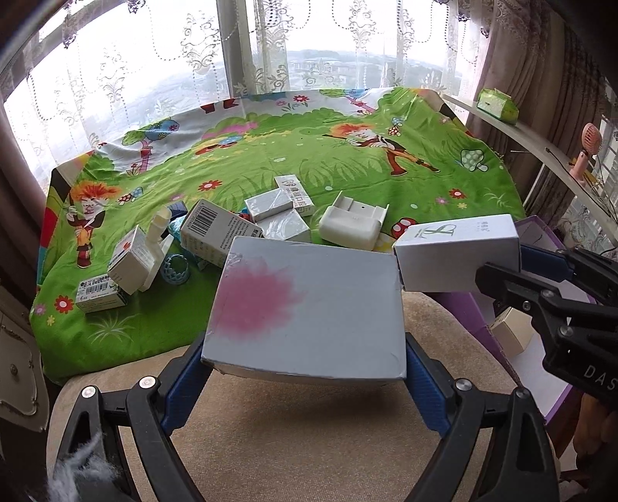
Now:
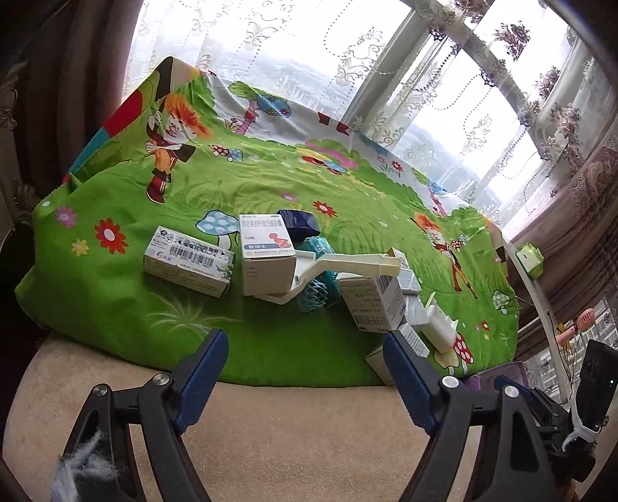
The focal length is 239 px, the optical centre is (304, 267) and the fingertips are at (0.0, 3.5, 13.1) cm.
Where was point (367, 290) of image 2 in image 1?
[192, 240]
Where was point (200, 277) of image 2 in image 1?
[103, 298]
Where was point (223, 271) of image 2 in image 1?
[113, 286]
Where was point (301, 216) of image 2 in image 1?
[173, 207]
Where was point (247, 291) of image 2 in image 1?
[129, 291]
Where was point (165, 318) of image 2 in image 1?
[98, 334]
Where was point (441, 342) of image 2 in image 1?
[348, 239]
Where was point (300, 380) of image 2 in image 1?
[181, 340]
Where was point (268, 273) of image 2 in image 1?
[124, 272]
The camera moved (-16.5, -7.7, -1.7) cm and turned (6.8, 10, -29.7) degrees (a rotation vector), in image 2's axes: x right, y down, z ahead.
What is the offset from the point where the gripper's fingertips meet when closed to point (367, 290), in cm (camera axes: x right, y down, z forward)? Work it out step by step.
In image 1: (192, 240)
Lens distortion: small
Without the rotation = (192, 240) rotated by (-6.8, -10, 29.7) degrees = (165, 199)
Disparity in x = 165 − 367 = -202 px
Pixels from centre = 165 − 304 = -139 px
Depth = (focal length × move right − pixels from centre × move ahead) / disparity = (239 × (-16.5) − (-139) × (-1.7)) / (-202) = (-3943.5 − 236.3) / (-202) = -4179.8 / (-202) = 20.7 cm
Right of the camera ≈ 5.6 cm
Down from the camera ≈ 2.1 cm
From the fingertips = (right, down, depth) − fingertips = (5.6, 2.1, 20.7) − (0.0, 3.5, 13.1) = (5.6, -1.4, 7.6) cm
Would closing now pinch that exact spot? no
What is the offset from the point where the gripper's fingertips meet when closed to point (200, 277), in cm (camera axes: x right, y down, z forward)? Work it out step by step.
In image 1: (103, 298)
Lens distortion: too large to triangulate
Depth ≈ 17.2 cm
Right of the camera ≈ -8.0 cm
Down from the camera ≈ 0.7 cm
From the fingertips = (right, down, depth) − fingertips = (-8.0, 0.7, 17.2) − (0.0, 3.5, 13.1) = (-8.0, -2.8, 4.1) cm
Would closing now pinch that exact spot? no
